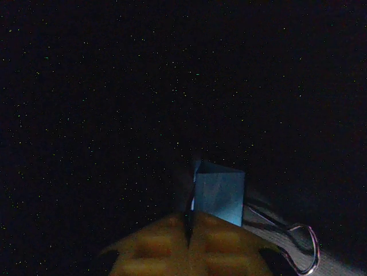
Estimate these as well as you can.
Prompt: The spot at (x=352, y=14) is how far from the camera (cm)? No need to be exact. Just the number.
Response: 10

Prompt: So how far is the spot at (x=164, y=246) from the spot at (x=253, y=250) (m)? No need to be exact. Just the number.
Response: 0.03

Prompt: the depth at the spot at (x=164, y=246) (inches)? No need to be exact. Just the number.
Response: 3

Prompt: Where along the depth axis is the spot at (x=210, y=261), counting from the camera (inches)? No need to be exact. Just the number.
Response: 2

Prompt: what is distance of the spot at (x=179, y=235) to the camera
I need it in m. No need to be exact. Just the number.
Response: 0.07

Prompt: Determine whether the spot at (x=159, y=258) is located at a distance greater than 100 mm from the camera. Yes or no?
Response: no

